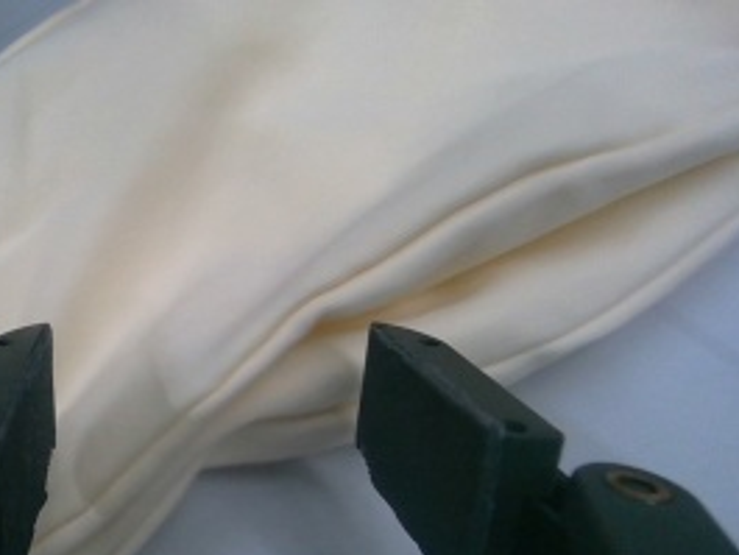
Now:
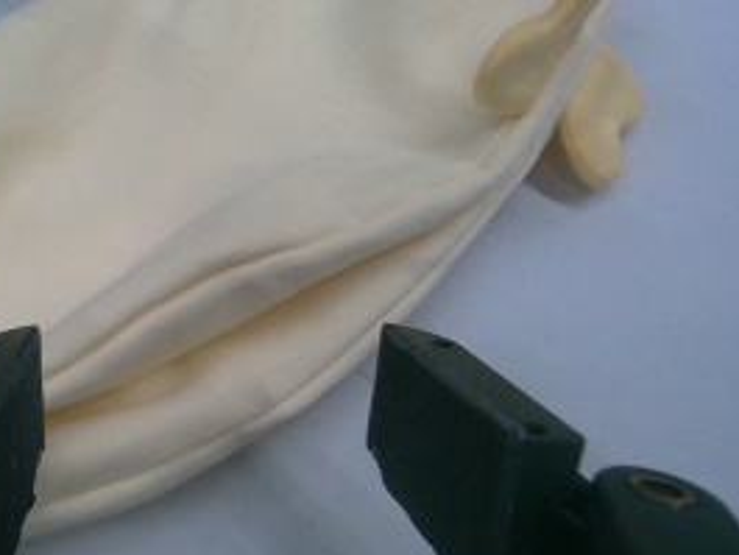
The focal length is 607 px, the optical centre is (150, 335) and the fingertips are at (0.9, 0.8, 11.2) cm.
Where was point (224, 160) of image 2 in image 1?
[481, 69]
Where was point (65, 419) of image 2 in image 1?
[337, 331]
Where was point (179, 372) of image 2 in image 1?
[453, 293]
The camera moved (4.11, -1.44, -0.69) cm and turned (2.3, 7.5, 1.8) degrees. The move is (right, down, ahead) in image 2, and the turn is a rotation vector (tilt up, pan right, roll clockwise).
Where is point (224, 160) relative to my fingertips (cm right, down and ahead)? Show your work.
Match in image 1: (481, 69)
Lens distortion: small
Corrected for the turn = (481, 69) rotated by (-2.3, -7.5, -1.8) degrees = (373, 104)
Parallax in x = 373 - 224 = 149 px
Pixels from centre = 373 - 150 = 223 px
Depth = (focal length * move right - pixels from centre * move ahead) / parallax = (607 * 4.11 - 223 * (-0.69)) / 149 = (2494.77 - (-153.87)) / 149 = 2648.64 / 149 = 17.8 cm
Right of the camera = (x - centre x) * depth / focal length = (224 - 150) * 17.8 / 607 = 2.2 cm
Down from the camera = (y - centre y) * depth / focal length = (160 - 335) * 17.8 / 607 = -5.1 cm
From the fingertips = (right, down, depth) - fingertips = (2.2, -5.1, 17.8) - (0.9, 0.8, 11.2) = (1.3, -5.9, 6.6) cm
Is that point where the fingertips would close? no
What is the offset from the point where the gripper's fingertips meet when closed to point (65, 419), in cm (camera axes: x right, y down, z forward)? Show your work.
Match in image 1: (337, 331)
Lens distortion: small
Corrected for the turn = (337, 331) rotated by (-2.3, -7.5, -1.8) degrees = (253, 351)
Parallax in x = 253 - 65 = 188 px
Pixels from centre = 253 - 150 = 103 px
Depth = (focal length * move right - pixels from centre * move ahead) / parallax = (607 * 4.11 - 103 * (-0.69)) / 188 = (2494.77 - (-71.07)) / 188 = 2565.84 / 188 = 13.6 cm
Right of the camera = (x - centre x) * depth / focal length = (65 - 150) * 13.6 / 607 = -1.9 cm
Down from the camera = (y - centre y) * depth / focal length = (419 - 335) * 13.6 / 607 = 1.9 cm
From the fingertips = (right, down, depth) - fingertips = (-1.9, 1.9, 13.6) - (0.9, 0.8, 11.2) = (-2.8, 1.1, 2.4) cm
Is that point where the fingertips would close? no
